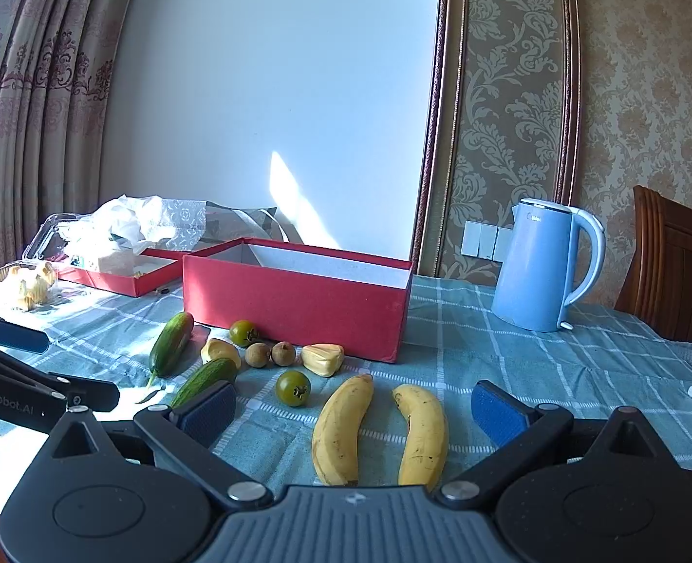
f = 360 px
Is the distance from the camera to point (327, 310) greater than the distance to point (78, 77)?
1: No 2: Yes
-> 1
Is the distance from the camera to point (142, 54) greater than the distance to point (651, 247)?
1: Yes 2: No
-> 1
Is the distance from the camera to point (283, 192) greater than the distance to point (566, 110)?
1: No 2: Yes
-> 2
